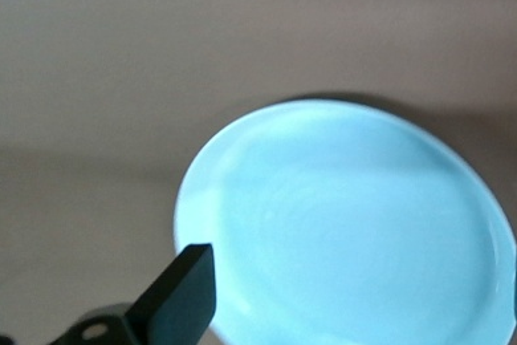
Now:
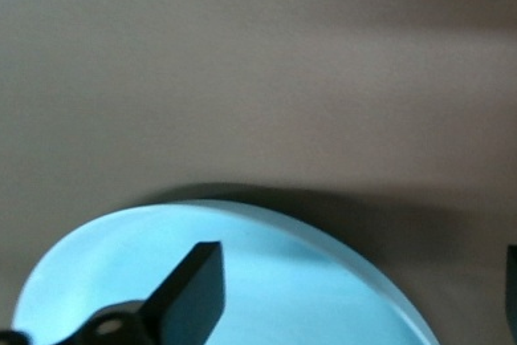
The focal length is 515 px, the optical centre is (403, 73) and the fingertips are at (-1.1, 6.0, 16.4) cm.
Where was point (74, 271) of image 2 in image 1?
[213, 170]
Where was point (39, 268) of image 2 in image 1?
[190, 170]
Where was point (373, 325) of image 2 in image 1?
[442, 188]
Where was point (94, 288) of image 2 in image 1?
[228, 182]
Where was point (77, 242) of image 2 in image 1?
[215, 146]
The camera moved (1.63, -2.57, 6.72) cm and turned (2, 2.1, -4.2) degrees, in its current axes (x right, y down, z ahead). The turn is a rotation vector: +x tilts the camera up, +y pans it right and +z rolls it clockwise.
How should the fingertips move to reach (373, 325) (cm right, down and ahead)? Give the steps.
Same point in image 1: (442, 188)
Lens distortion: small
Corrected for the turn = (442, 188) rotated by (-2, -2.1, 4.2) degrees = (414, 209)
Shift in y = 209 - 325 = -116 px
Pixels from centre = 209 - 73 = 136 px
Depth = (focal length × move down - pixels from centre × move ahead) / shift = (515 × (-2.57) - 136 × 6.72) / (-116) = (-1323.55 - 913.92) / (-116) = -2237.47 / (-116) = 19.3 cm
Right of the camera = (x - centre x) × depth / focal length = (373 - 403) × 19.3 / 515 = -1.1 cm
Down from the camera = (y - centre y) × depth / focal length = (325 - 73) × 19.3 / 515 = 9.4 cm
Offset = (right, down, depth) - fingertips = (-1.1, 9.4, 19.3) - (-1.1, 6.0, 16.4) = (0.0, 3.4, 2.9) cm
If I closed now, would that point be between the fingertips? no
